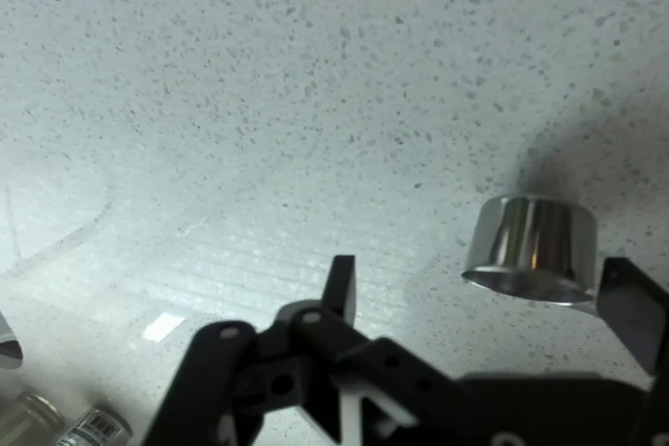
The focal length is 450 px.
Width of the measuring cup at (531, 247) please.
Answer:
0.048 m.
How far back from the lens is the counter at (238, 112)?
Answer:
0.237 m.
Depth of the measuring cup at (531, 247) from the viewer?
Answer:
0.167 m.
